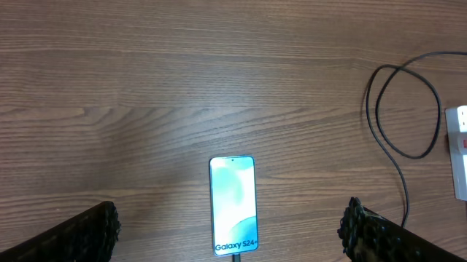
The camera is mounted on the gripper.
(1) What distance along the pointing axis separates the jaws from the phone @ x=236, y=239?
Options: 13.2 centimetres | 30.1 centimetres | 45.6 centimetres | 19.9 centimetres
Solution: 19.9 centimetres
